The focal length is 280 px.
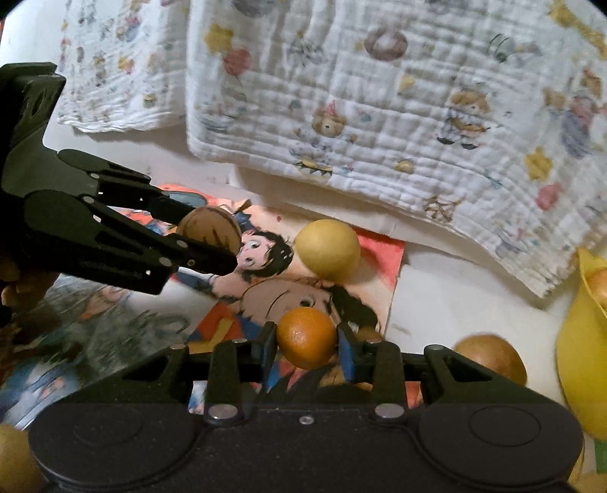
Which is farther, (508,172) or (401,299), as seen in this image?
(401,299)

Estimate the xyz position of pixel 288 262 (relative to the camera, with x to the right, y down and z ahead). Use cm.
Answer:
(-2.0, 0.2, 29.5)

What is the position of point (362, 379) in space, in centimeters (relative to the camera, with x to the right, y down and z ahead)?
(2.1, 4.5, 9.9)

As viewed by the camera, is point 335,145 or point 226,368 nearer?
point 226,368

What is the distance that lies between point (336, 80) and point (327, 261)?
165 mm

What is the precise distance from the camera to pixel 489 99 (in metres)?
0.168

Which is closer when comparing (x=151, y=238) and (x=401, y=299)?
(x=151, y=238)

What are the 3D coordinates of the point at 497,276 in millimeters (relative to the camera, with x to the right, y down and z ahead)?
(213, 17, 267)

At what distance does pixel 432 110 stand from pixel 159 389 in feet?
0.833

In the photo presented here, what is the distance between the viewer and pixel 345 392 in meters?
0.182

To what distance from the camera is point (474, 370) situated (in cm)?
6.9

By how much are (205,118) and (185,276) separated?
15.4cm

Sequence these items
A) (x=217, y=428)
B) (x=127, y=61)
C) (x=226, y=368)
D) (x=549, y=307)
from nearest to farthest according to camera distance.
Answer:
(x=217, y=428) < (x=226, y=368) < (x=549, y=307) < (x=127, y=61)

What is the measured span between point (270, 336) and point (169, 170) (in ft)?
1.230

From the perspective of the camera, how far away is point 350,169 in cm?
25.5

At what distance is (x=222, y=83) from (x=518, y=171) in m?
0.272

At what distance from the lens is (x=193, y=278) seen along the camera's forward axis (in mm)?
262

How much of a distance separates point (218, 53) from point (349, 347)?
0.840ft

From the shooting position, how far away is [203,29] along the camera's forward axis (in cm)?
18.0

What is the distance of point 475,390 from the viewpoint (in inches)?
2.25

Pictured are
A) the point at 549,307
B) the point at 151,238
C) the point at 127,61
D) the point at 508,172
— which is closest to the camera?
the point at 151,238

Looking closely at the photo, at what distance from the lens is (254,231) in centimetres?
33.1

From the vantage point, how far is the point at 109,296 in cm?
22.5
